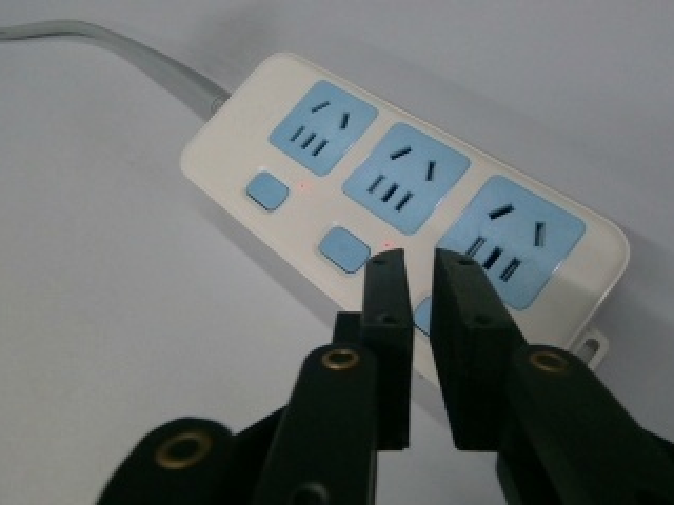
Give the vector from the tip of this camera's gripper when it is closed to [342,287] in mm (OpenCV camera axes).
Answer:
(-16, 5, 39)

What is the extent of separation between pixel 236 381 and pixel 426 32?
17.7 centimetres

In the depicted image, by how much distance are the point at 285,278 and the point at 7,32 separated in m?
0.305

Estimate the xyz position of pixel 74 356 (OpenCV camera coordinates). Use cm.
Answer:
(-11.8, 4.7, 21.6)

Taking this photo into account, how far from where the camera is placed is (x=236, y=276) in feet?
0.654

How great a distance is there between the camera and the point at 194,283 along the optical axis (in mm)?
206

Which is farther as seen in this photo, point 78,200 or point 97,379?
point 78,200

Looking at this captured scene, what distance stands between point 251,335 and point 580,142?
0.491 ft

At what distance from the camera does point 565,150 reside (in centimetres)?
17.0

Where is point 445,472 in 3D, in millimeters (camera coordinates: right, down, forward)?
(35, 70, 144)

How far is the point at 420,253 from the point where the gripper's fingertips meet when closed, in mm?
35

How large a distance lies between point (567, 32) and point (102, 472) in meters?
0.265

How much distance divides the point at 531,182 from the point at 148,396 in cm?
17.0

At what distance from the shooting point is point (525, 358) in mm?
61

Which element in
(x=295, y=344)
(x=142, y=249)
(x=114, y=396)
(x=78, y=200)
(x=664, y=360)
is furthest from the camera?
(x=78, y=200)

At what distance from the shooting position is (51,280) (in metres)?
0.239

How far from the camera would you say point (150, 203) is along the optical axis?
23.3 cm

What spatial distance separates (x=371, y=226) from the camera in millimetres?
154

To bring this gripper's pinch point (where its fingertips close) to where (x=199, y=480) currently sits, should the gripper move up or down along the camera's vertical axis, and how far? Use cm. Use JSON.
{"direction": "down", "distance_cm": 1.7}

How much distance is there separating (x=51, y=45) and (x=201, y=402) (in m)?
0.275

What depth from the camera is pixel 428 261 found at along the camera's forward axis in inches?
5.62

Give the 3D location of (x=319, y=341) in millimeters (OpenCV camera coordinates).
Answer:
(-6, 34, 175)

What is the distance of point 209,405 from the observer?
0.183m

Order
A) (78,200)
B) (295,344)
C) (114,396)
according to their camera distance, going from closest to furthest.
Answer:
(295,344) → (114,396) → (78,200)

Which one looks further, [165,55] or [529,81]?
[165,55]

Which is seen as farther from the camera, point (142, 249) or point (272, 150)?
point (142, 249)

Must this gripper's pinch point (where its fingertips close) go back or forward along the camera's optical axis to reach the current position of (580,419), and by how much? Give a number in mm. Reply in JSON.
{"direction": "back", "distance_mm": 61}
